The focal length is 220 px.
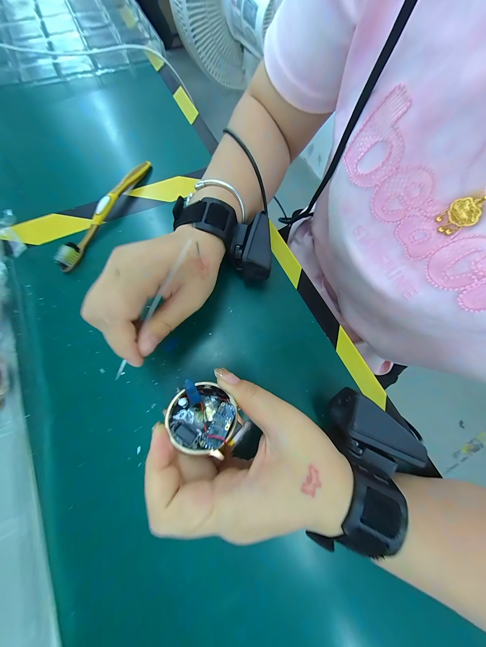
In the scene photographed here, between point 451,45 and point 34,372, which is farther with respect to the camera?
point 34,372

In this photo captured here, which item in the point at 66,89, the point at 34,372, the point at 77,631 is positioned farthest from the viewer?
the point at 66,89

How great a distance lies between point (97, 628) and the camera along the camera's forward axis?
146 mm

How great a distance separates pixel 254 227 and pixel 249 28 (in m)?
0.523

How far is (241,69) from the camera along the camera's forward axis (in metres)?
0.552

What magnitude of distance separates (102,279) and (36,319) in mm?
135

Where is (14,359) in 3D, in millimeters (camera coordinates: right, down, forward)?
(-212, 33, 200)

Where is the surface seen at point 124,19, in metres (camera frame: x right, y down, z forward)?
(-0.241, -0.621, 0.440)

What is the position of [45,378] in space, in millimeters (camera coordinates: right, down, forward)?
(-182, 51, 200)

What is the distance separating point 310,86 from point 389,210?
142 mm

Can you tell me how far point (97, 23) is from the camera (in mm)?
418

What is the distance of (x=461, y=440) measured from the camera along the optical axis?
35.13 inches

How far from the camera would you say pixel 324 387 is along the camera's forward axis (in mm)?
208

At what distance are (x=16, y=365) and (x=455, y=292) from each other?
0.356m

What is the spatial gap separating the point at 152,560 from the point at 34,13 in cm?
85.2

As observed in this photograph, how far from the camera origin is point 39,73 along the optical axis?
34.5 cm

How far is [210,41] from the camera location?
49.1 cm

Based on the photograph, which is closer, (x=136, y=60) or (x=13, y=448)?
(x=13, y=448)

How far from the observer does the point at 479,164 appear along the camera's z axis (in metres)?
0.130

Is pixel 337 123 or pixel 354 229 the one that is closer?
pixel 354 229

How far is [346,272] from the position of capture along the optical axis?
213 mm

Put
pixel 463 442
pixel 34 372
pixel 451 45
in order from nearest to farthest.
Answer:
pixel 451 45, pixel 34 372, pixel 463 442

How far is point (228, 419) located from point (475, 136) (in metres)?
0.218
